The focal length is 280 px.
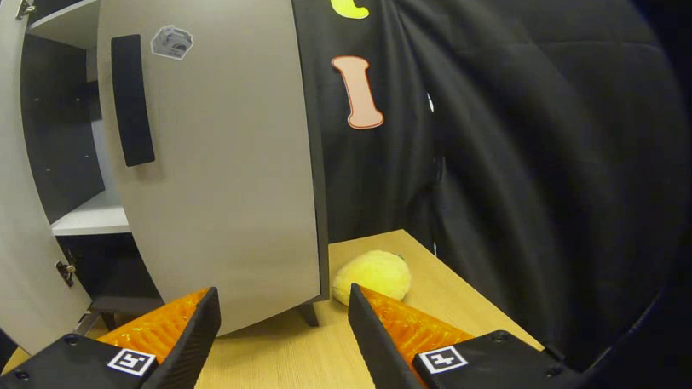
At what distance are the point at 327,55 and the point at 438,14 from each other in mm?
523

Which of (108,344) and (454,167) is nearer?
(108,344)

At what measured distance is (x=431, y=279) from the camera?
71.1cm

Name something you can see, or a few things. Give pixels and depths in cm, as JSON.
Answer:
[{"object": "yellow plush", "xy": [373, 276], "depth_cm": 60.9}, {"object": "cabinet", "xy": [77, 120], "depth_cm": 39.0}]

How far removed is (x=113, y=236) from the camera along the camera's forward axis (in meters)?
0.546

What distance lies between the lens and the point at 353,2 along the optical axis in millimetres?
930

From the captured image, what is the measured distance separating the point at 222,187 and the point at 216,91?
0.132 meters

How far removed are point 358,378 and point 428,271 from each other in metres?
0.420

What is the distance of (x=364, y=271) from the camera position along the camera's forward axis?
63.0 cm

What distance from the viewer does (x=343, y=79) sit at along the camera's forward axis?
90.1cm

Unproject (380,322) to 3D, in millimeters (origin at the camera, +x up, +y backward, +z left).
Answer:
(-64, -110, -19)

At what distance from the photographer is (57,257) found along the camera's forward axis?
27.1cm

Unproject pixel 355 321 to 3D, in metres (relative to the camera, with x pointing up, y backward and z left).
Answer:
(-0.077, -0.133, -0.009)

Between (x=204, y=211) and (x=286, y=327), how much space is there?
0.431m

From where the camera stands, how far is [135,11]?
159 mm

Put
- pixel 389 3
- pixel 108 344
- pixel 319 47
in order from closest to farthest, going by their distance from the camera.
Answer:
pixel 108 344, pixel 319 47, pixel 389 3

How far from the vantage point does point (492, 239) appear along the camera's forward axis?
0.869m

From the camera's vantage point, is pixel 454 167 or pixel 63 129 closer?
pixel 63 129
